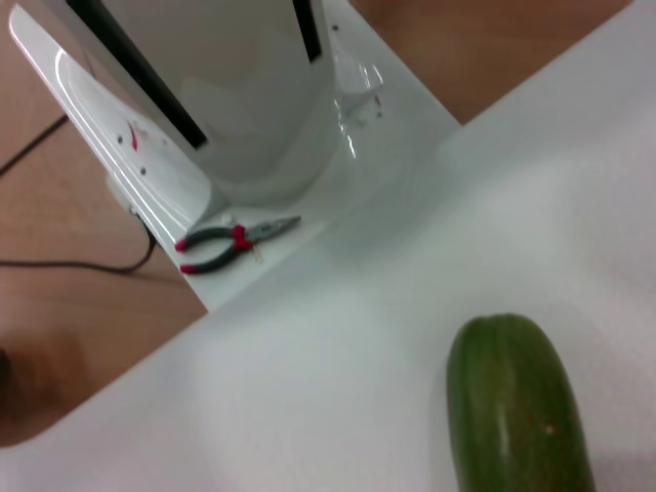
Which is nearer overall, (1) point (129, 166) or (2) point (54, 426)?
(2) point (54, 426)

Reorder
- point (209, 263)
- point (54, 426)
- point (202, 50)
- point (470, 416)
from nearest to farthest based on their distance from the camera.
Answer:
1. point (470, 416)
2. point (54, 426)
3. point (202, 50)
4. point (209, 263)

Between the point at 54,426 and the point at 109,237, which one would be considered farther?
the point at 109,237

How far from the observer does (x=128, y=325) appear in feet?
3.259

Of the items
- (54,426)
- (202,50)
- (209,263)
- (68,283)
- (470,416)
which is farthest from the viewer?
(68,283)

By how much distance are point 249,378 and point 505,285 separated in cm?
10.9

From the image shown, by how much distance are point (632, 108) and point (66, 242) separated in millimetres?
964

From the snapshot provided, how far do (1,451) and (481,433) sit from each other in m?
0.188

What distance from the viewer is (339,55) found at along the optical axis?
0.798 m

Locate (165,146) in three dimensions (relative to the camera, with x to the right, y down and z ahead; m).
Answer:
(-0.216, -0.131, 0.795)

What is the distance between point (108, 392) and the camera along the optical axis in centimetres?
25.3

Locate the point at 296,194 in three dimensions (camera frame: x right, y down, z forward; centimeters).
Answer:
(-4.7, -6.7, 76.5)

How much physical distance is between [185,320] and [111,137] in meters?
0.309

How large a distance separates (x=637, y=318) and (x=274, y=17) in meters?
0.426

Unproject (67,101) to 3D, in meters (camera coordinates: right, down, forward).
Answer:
(-0.364, -0.199, 0.851)

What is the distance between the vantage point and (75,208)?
104.3 centimetres

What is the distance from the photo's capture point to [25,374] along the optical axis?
1008 millimetres

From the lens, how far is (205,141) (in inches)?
25.07

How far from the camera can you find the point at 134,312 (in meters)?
0.995

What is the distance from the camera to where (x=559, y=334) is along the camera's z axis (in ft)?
0.798

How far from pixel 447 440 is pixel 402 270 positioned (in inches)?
2.67

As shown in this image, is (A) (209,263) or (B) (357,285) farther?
(A) (209,263)

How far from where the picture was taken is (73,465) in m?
0.247
